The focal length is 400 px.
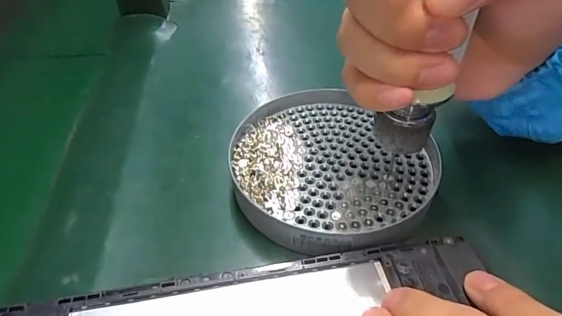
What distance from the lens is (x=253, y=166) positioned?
0.219m

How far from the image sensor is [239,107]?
0.938 ft

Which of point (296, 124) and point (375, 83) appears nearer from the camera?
point (375, 83)

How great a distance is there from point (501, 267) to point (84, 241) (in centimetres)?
20.4

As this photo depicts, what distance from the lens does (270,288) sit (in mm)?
171

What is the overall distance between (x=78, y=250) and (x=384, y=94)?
0.163 metres

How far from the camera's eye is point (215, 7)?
15.66 inches

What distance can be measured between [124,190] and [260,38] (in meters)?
0.196

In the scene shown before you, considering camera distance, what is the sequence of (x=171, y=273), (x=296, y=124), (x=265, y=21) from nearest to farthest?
(x=171, y=273), (x=296, y=124), (x=265, y=21)

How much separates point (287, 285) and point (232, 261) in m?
0.033

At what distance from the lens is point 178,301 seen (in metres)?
0.164

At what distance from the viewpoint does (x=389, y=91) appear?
15.3cm

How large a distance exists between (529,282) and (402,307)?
8.1cm

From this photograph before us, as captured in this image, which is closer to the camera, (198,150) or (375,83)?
(375,83)

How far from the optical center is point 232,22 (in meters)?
0.377

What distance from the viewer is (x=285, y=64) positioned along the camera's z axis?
0.325 meters

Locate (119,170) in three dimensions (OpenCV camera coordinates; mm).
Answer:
(-95, 8, 235)

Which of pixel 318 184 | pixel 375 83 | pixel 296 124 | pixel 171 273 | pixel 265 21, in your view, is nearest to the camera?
pixel 375 83

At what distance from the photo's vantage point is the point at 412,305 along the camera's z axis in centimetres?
13.9

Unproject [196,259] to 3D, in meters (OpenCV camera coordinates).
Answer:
(-0.041, 0.050, 0.194)

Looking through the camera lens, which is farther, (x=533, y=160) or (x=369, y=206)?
(x=533, y=160)

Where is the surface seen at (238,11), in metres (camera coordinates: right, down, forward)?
(-0.042, -0.146, 0.395)

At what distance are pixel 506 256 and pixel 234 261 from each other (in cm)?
13.1
